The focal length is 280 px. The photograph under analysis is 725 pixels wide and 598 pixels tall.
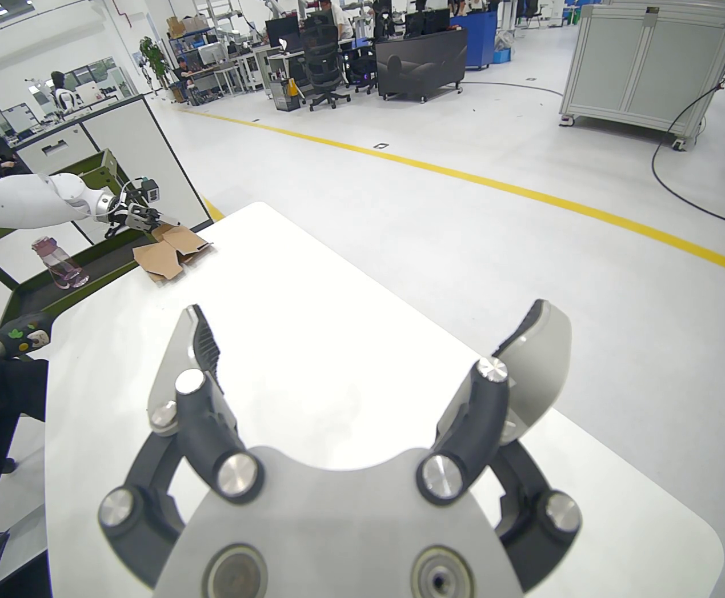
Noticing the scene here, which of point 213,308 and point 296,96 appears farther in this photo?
point 296,96

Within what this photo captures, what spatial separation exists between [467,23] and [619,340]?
342.0 cm

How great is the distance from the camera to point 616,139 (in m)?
1.920

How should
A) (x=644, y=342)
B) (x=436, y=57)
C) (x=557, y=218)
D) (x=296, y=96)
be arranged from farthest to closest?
1. (x=296, y=96)
2. (x=436, y=57)
3. (x=557, y=218)
4. (x=644, y=342)

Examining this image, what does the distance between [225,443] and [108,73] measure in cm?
685.4

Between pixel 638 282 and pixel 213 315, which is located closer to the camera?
pixel 213 315

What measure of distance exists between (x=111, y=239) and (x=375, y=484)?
1.403 m

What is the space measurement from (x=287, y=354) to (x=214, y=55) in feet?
17.755

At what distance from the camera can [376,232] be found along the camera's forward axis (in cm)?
155.9

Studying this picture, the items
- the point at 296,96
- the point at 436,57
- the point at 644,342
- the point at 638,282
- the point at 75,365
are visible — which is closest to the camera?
the point at 75,365

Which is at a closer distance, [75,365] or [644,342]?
[75,365]

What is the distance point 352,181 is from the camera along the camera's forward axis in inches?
78.11

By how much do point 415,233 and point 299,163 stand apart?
141.0cm

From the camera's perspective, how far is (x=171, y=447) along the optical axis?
0.075 metres

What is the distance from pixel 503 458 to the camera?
0.259 feet

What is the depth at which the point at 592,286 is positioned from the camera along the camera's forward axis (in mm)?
1157

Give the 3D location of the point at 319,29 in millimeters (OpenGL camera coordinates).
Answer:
(-396, 2495, -2246)

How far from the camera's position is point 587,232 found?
135.8 centimetres

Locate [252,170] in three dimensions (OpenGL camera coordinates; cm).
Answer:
(-99.7, 115.9, -232.4)

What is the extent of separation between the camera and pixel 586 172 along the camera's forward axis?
1.678 meters

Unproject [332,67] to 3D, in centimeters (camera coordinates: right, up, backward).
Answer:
(-30.8, 237.7, -256.8)

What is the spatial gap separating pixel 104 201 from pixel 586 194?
2200 mm

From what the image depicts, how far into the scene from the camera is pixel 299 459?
1.089 feet
